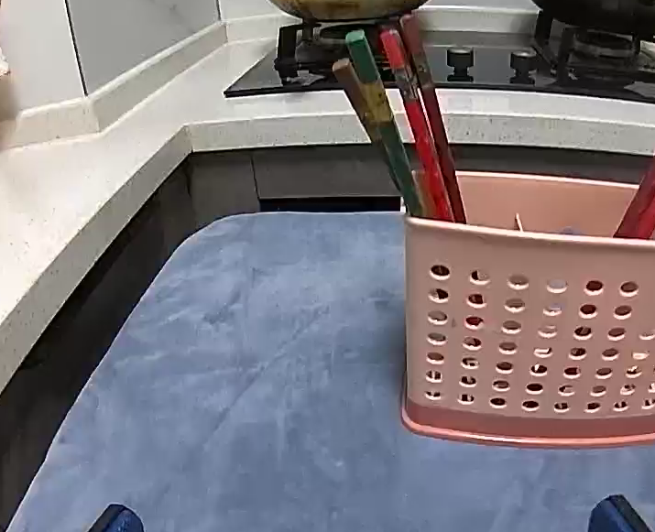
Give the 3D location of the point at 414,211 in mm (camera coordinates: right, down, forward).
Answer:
(39, -25, 256)

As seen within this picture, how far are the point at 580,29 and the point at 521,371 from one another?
73.9 centimetres

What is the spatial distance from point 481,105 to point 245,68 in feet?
1.489

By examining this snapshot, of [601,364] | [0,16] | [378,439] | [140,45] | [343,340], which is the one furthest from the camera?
[140,45]

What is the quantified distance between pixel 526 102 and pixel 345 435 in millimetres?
521

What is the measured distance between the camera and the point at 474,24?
1.077 metres

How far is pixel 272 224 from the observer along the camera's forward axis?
0.558m

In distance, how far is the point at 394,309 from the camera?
1.408 feet

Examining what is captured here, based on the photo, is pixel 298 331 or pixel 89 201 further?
pixel 89 201

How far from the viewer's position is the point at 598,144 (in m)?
0.625

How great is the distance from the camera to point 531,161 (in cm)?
66.1

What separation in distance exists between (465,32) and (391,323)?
833mm

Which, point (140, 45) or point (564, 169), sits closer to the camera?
point (564, 169)

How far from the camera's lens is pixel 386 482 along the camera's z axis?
0.299 metres

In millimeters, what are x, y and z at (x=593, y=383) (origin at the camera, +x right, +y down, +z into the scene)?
(145, 61, 279)

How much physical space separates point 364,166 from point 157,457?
0.475 m

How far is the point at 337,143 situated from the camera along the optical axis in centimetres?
68.2

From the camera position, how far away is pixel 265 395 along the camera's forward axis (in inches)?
14.33

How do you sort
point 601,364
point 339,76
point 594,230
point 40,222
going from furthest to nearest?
point 40,222 > point 594,230 > point 601,364 > point 339,76

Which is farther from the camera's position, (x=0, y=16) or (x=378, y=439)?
(x=0, y=16)

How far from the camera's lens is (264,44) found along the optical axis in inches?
43.52

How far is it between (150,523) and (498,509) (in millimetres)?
196

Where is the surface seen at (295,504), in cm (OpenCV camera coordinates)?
(-1.9, 13.1, 29.0)
